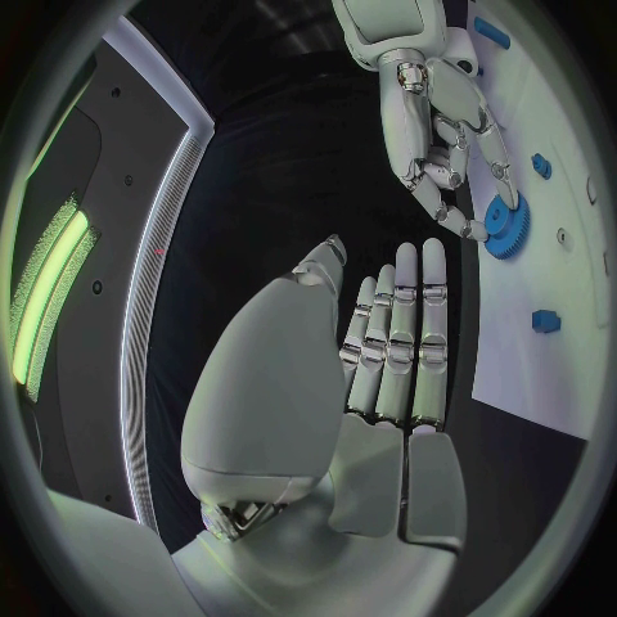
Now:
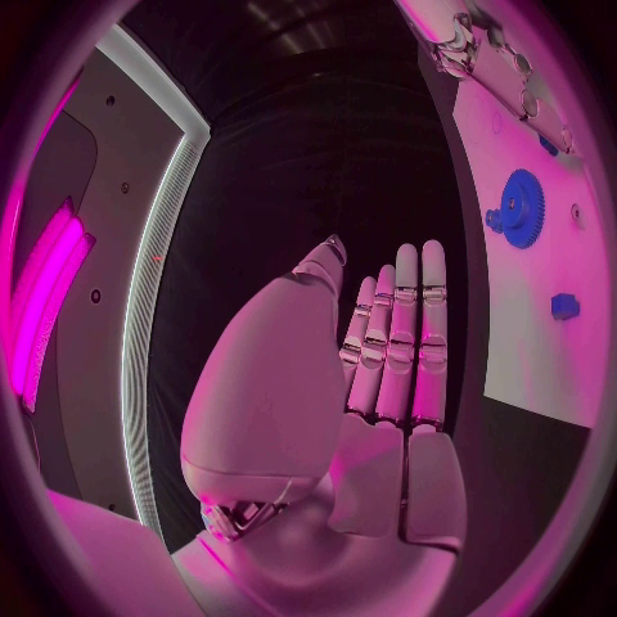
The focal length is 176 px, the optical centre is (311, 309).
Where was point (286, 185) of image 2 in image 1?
[288, 185]
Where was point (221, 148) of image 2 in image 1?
[224, 145]
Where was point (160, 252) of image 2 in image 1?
[161, 246]
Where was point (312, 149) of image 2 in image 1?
[315, 150]
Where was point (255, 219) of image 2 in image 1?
[257, 217]
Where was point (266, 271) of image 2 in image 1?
[267, 270]
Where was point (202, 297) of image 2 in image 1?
[203, 292]
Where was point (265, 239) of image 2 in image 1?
[267, 237]
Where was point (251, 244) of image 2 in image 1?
[253, 242]
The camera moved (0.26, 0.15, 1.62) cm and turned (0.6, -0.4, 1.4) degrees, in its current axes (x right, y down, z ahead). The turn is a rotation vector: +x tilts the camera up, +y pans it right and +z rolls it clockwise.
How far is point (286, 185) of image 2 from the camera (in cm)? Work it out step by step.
Match in image 1: (288, 185)
Lens distortion: too large to triangulate
Estimated depth ≈ 64.6 cm
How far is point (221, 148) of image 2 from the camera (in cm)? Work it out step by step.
Match in image 1: (224, 145)
Lens distortion: too large to triangulate
Estimated depth ≈ 86.7 cm
